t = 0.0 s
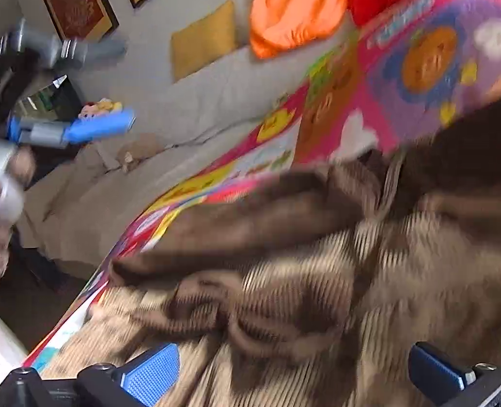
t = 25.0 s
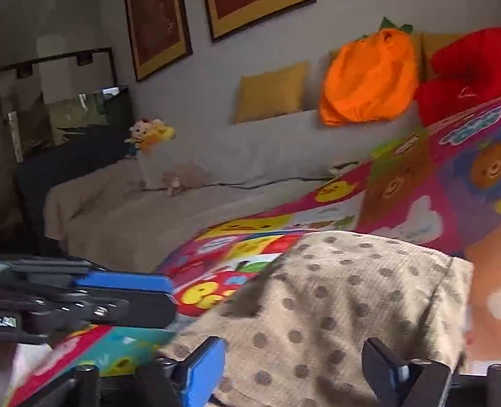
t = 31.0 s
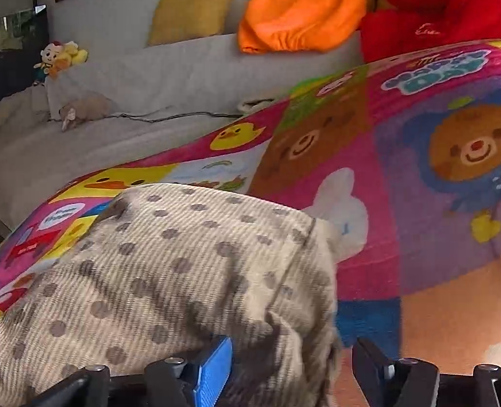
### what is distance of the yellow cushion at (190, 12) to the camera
~126.1 centimeters.

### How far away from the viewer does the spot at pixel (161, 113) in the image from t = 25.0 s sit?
~236.8 centimeters.

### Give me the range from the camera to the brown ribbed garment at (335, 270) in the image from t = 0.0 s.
~20.2 centimeters.

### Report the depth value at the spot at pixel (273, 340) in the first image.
~18.2 centimeters.

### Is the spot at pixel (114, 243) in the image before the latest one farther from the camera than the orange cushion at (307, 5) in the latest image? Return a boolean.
True

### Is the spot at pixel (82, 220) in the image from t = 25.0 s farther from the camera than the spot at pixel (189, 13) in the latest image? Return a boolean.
True

